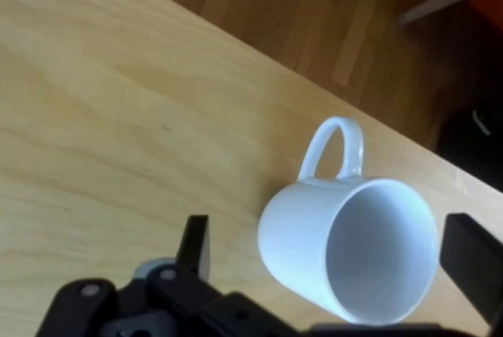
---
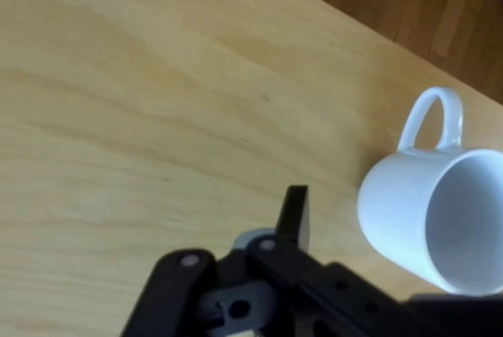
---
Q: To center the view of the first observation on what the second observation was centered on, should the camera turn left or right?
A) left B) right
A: A
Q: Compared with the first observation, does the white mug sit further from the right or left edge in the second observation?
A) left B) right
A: A
